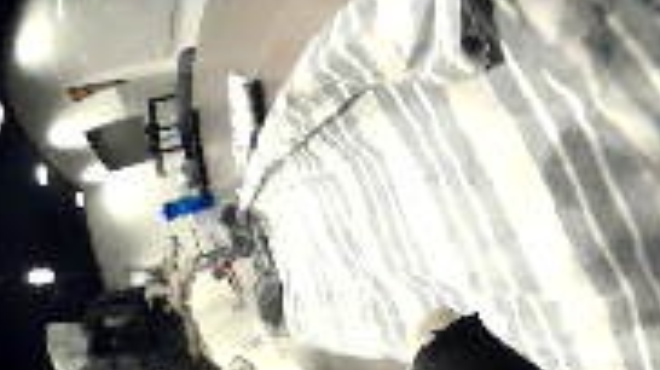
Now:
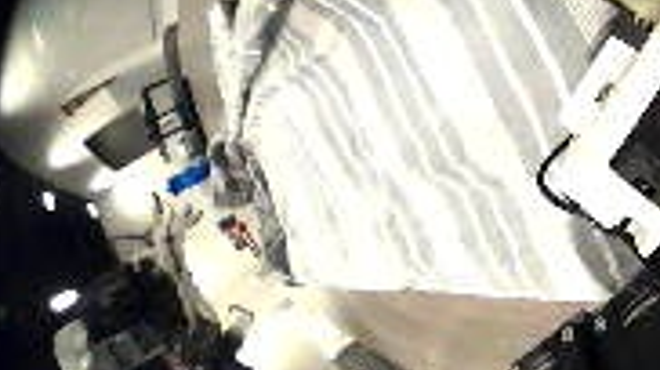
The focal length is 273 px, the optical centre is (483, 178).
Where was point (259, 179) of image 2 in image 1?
[261, 241]
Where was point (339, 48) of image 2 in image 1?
[344, 173]
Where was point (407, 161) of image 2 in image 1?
[389, 267]
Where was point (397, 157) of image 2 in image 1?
[382, 263]
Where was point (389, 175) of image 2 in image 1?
[375, 273]
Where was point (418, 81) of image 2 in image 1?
[401, 216]
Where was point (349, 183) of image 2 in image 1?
[346, 273]
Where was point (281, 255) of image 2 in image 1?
[276, 311]
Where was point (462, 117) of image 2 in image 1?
[430, 247]
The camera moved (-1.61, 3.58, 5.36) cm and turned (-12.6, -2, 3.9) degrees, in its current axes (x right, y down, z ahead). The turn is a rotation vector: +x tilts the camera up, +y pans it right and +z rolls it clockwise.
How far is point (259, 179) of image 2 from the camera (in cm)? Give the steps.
Same point in image 1: (261, 241)
Lens distortion: too large to triangulate
Depth by eye ≈ 29.4 cm
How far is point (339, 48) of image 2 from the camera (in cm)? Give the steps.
Same point in image 1: (344, 173)
Lens distortion: too large to triangulate
Depth by eye ≈ 13.6 cm
